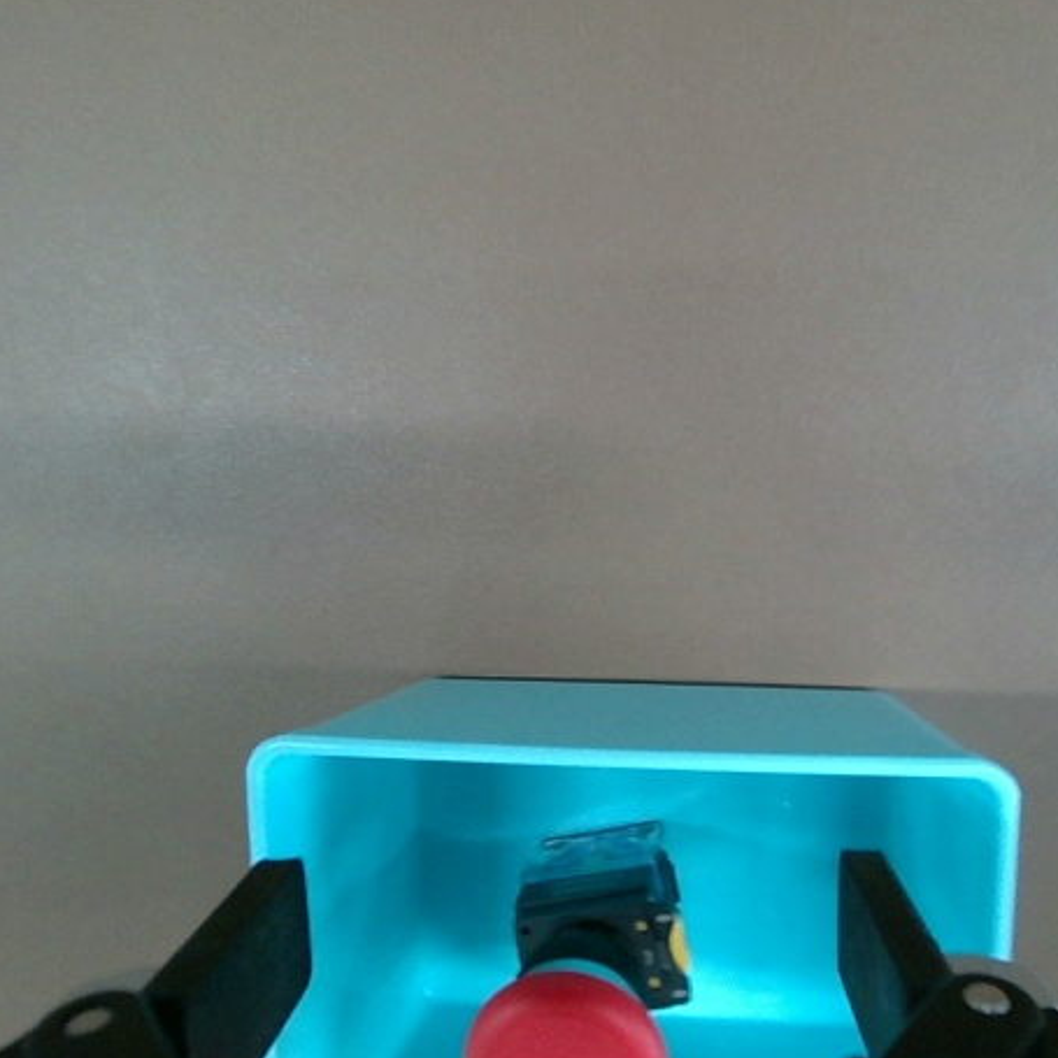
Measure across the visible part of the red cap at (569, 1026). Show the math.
Physical size ~ 3.3 cm
Opposite edges: (473, 1026), (656, 1026)
Size in pixels = 656 - 473 = 183 px
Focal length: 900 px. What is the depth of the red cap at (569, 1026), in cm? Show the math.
Distance from the camera = focal length * physical size / size in pixels = 900 * 3.3 / 183 = 16.2 cm
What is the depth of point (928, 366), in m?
0.220
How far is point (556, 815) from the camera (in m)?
0.240
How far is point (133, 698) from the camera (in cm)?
24.6
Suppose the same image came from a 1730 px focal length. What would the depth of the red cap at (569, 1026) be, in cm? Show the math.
Distance from the camera = focal length * physical size / size in pixels = 1730 * 3.3 / 183 = 31.2 cm
